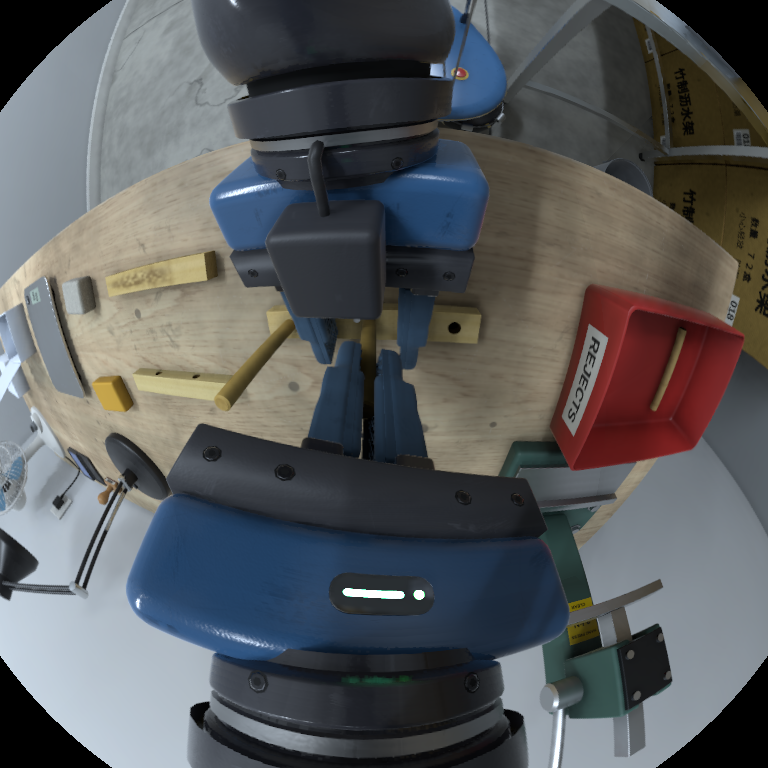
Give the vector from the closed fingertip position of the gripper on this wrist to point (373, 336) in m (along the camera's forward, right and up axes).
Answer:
(0.019, 0.004, 0.020)

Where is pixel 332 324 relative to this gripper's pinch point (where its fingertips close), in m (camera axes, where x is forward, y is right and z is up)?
(0.031, -0.024, 0.031)

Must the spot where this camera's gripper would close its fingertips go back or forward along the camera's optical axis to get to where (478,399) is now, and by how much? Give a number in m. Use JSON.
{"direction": "forward", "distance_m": 0.090}

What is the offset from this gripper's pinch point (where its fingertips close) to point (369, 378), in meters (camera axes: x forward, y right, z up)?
(-0.023, 0.003, -0.006)

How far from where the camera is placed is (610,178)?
4.99 inches

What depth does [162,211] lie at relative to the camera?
0.17 m

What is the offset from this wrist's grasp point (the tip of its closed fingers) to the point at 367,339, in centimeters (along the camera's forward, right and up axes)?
(1.2, 0.0, 1.7)

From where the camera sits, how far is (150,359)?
9.86 inches

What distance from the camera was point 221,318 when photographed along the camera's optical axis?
0.721 ft

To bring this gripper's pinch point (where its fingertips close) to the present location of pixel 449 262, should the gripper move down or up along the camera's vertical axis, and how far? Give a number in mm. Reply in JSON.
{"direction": "up", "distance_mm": 35}

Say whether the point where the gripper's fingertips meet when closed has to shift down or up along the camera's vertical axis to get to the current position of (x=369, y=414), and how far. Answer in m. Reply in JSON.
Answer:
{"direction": "down", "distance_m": 0.021}

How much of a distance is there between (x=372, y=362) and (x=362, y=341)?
27mm

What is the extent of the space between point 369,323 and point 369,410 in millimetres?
87

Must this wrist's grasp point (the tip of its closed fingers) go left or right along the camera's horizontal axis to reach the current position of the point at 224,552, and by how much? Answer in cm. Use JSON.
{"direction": "left", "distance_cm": 1.8}

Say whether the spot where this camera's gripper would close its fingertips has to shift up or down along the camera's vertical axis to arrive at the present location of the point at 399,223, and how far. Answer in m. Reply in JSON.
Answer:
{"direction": "up", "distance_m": 0.042}

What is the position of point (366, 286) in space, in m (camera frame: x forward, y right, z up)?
(0.079, -0.005, 0.028)

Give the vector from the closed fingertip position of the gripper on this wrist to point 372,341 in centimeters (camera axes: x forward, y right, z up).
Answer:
(1.2, 0.3, 1.6)

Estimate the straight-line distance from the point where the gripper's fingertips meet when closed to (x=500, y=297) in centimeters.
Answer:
11.9

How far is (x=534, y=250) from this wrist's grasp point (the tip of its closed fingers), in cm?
15.0
